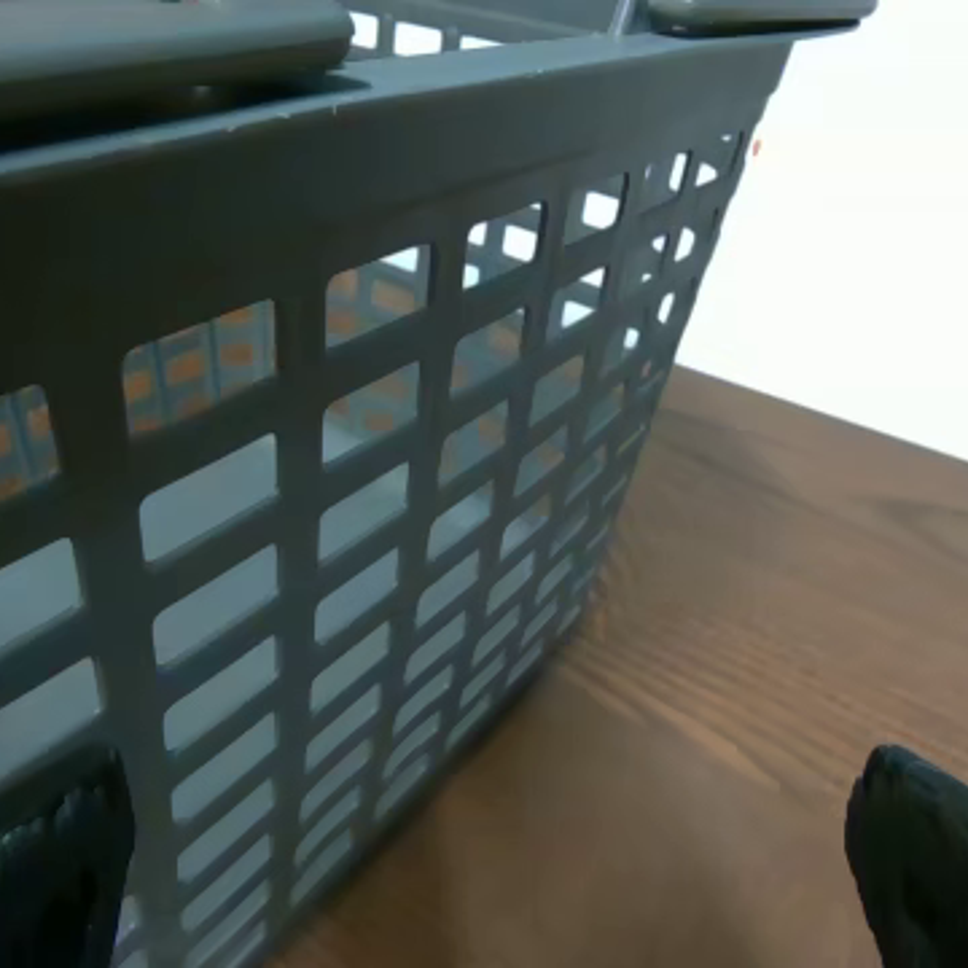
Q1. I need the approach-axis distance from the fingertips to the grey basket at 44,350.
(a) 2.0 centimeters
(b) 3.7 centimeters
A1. (a) 2.0 centimeters

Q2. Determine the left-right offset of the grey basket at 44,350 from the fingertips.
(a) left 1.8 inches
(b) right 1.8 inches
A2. (a) left 1.8 inches

